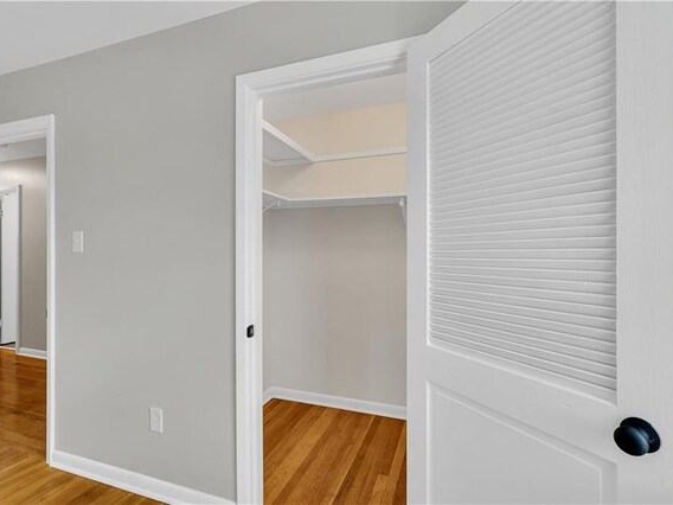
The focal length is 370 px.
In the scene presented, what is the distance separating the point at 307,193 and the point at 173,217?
1259 mm

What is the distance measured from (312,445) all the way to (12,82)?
9.54ft

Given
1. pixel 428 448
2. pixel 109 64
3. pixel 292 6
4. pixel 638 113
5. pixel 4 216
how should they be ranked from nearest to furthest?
pixel 638 113
pixel 428 448
pixel 292 6
pixel 109 64
pixel 4 216

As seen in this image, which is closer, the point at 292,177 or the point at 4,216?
the point at 292,177

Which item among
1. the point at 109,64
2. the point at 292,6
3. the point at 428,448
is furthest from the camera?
the point at 109,64

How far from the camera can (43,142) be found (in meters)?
3.58

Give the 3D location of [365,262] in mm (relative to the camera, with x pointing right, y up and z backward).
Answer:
(213, -74, -2736)

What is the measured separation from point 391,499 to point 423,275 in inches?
50.2

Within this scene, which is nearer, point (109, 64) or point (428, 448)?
point (428, 448)

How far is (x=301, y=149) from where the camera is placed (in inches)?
100

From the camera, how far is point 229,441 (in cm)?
169

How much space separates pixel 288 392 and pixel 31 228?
12.1 feet

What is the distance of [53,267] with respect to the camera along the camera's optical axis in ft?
6.71

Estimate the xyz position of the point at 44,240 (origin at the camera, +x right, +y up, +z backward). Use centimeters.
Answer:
(-338, 14, -416)

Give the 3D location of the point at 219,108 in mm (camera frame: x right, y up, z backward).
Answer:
(-543, 668, -1689)

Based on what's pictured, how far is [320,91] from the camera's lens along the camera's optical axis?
2.49 m

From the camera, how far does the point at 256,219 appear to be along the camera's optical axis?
5.45ft

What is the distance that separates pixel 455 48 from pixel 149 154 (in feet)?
4.86

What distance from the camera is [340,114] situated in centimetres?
280

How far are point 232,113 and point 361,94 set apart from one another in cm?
116

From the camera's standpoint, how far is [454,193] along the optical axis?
1157 millimetres

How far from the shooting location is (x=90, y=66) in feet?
6.46
